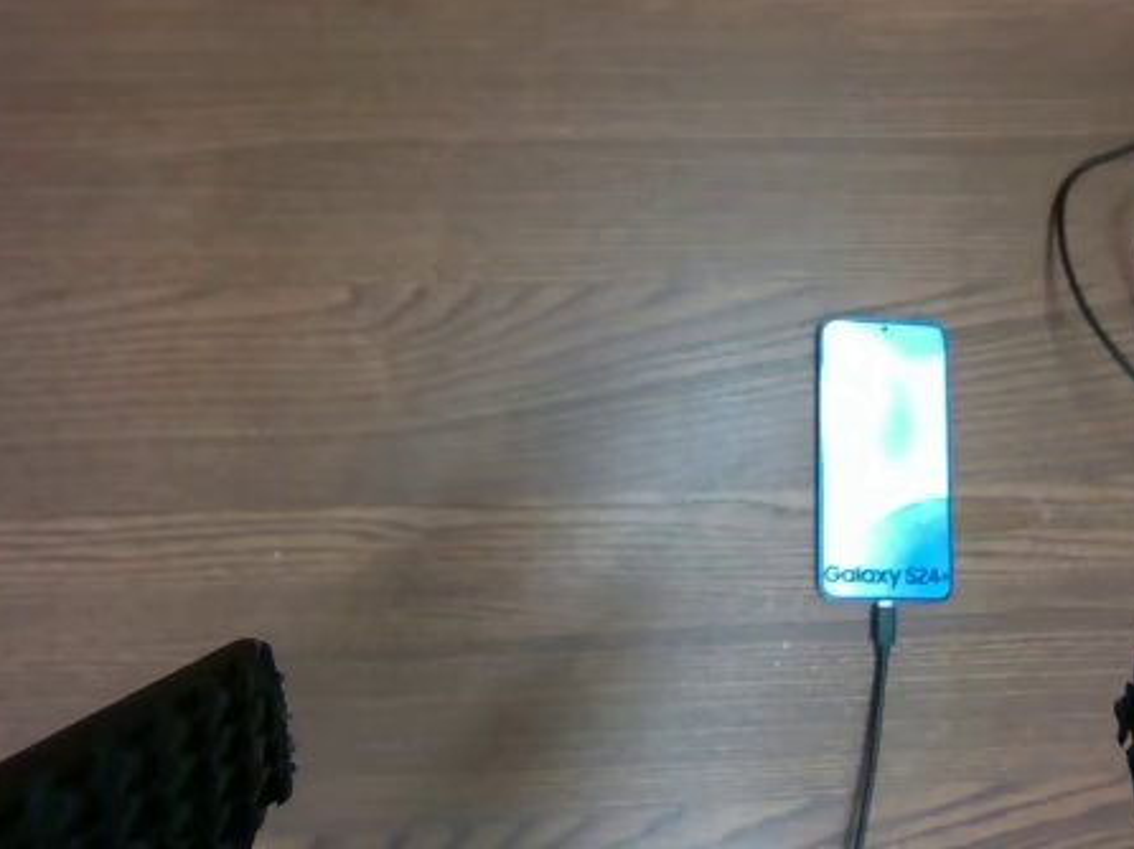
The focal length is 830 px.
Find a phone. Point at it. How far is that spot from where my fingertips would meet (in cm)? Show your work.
Where the fingertips would meet: pixel (675, 685), depth ~ 9.5 cm
Phone: pixel (881, 357), depth ~ 47.1 cm
Forward = object depth - fingertip depth = 47.1 - 9.5 = 37.6 cm
Right of the fingertips ~ 11.3 cm
Down from the fingertips ~ -5.4 cm
Distance = sqrt(forward**2 + right**2 + down**2) = sqrt(37.6**2 + 11.3**2 + (-5.4)**2) = 39.6 cm
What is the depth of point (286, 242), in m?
0.454
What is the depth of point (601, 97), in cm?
48.9
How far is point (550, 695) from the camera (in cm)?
43.0
